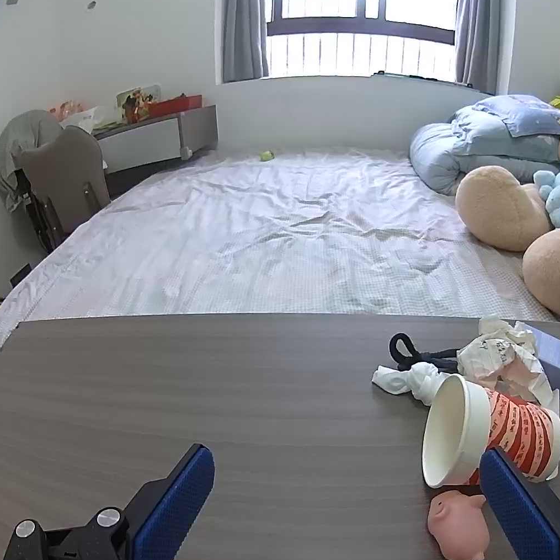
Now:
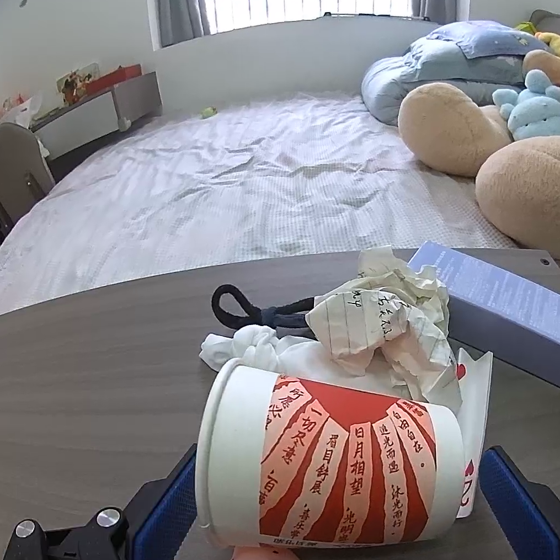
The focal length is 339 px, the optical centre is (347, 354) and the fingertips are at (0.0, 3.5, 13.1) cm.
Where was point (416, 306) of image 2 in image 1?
[520, 346]
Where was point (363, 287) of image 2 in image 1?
[486, 338]
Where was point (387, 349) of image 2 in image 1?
[505, 377]
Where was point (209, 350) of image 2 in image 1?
[386, 377]
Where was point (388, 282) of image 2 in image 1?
[498, 336]
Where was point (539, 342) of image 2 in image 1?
out of view
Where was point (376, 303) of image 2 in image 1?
[495, 346]
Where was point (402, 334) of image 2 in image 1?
[512, 361]
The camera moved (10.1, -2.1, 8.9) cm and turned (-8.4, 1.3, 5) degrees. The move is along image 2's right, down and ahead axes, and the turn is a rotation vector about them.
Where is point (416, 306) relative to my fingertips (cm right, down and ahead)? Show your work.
Same point in image 1: (520, 346)
Lens distortion: too large to triangulate
Depth ≈ 16.2 cm
Right of the camera = (x − centre x) × depth / focal length = (416 − 347) × 16.2 / 339 = 3.3 cm
Down from the camera = (y − centre y) × depth / focal length = (306 − 354) × 16.2 / 339 = -2.3 cm
From the fingertips = (right, down, depth) − fingertips = (3.3, -2.3, 16.2) − (0.0, 3.5, 13.1) = (3.3, -5.8, 3.1) cm
Between the fingers? no
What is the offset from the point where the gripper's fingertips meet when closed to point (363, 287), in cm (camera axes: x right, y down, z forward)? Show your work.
Same point in image 1: (486, 338)
Lens distortion: too large to triangulate
Depth ≈ 16.3 cm
Right of the camera = (x − centre x) × depth / focal length = (363 − 347) × 16.3 / 339 = 0.8 cm
Down from the camera = (y − centre y) × depth / focal length = (287 − 354) × 16.3 / 339 = -3.2 cm
From the fingertips = (right, down, depth) − fingertips = (0.8, -3.2, 16.3) − (0.0, 3.5, 13.1) = (0.8, -6.7, 3.2) cm
Between the fingers? no
